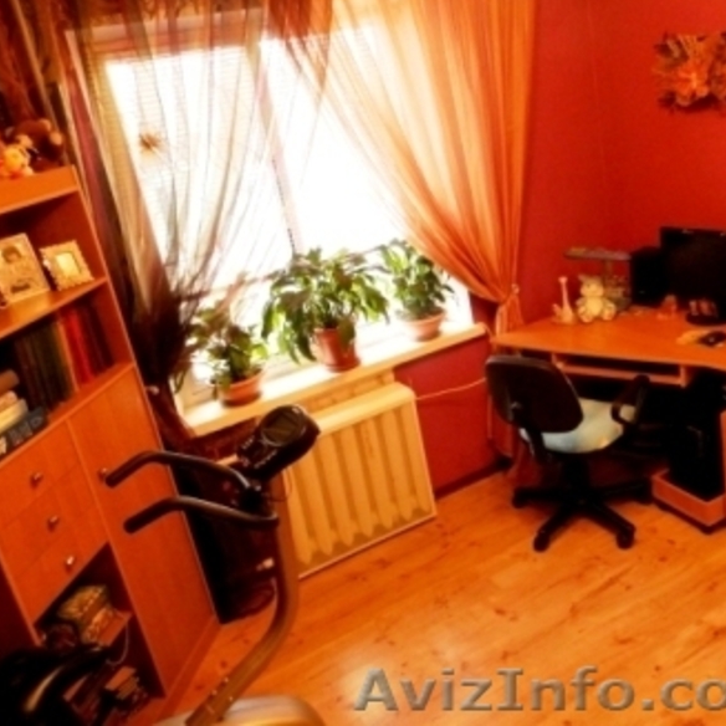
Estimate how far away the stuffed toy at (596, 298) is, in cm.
352.1
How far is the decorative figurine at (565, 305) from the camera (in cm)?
360.2
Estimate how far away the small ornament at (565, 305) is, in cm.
360.2
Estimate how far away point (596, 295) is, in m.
3.447
